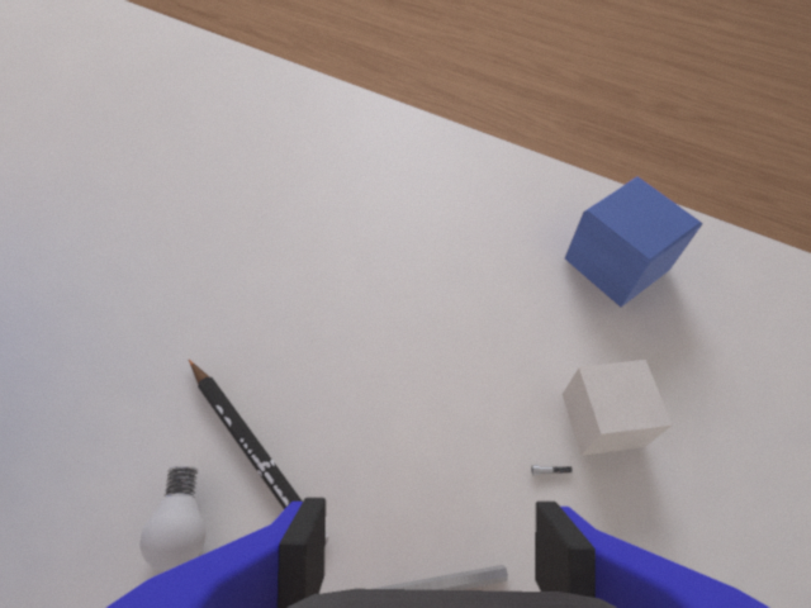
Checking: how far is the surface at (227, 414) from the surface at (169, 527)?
0.052 m
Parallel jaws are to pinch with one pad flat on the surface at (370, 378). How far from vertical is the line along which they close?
0°
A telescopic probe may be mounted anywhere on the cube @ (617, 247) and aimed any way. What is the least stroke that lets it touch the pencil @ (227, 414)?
0.179 m
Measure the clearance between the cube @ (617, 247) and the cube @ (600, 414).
0.044 m
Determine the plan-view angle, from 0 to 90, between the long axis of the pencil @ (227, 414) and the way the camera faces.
40°
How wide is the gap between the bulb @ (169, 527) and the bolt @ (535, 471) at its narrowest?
0.135 m
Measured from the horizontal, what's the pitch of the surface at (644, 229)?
0°
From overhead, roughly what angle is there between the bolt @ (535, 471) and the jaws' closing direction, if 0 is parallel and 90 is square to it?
1°
